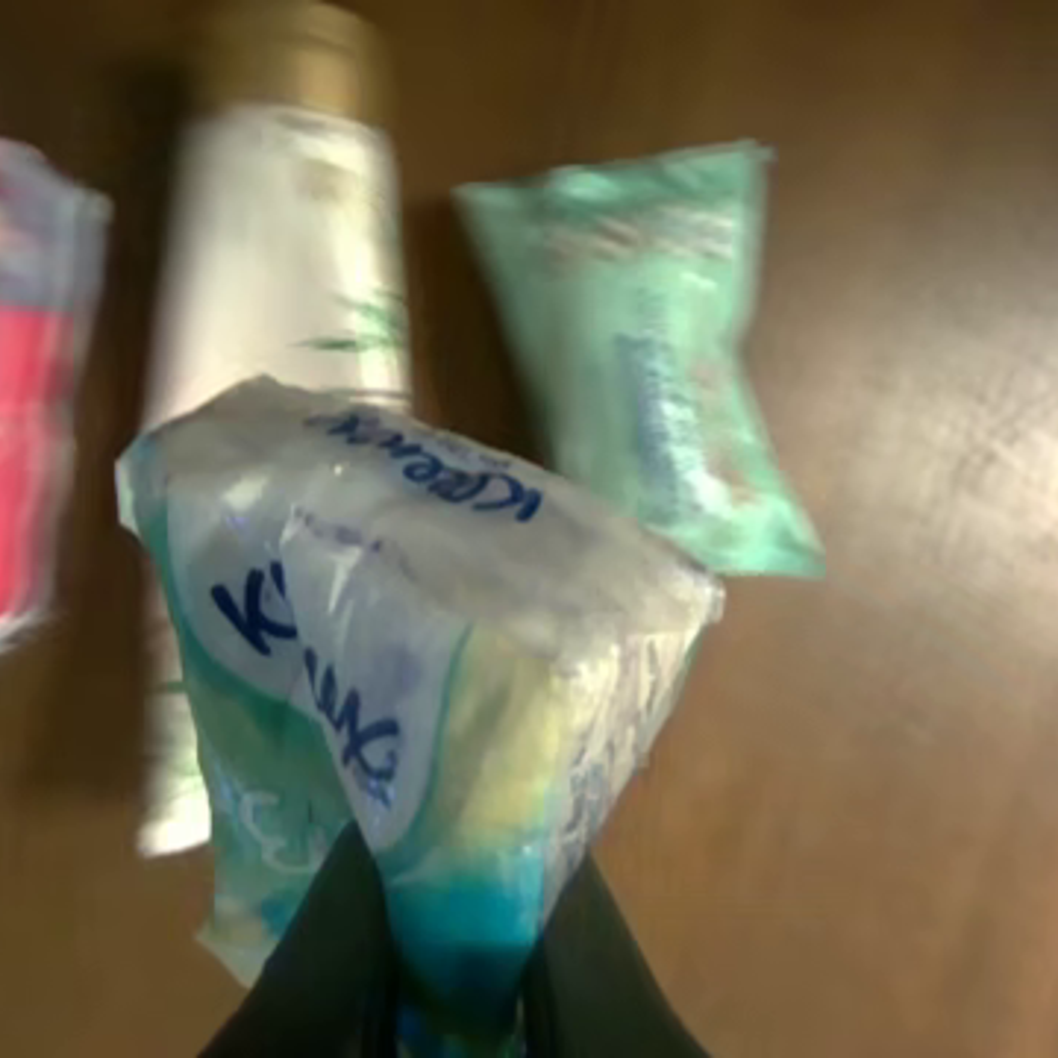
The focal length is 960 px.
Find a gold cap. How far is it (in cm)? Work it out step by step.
Position in the image: (289, 48)
Endpoints: (199, 51), (381, 64)
Apparent span = √((381 - 199)² + (64 - 51)²) = 182 px
True span ≈ 5.2 cm
Depth = focal length · true span / apparent span = 960 · 5.2 / 182 = 27.4 cm
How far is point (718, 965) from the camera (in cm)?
30.8
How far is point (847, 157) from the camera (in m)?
0.298
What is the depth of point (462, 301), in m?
0.288
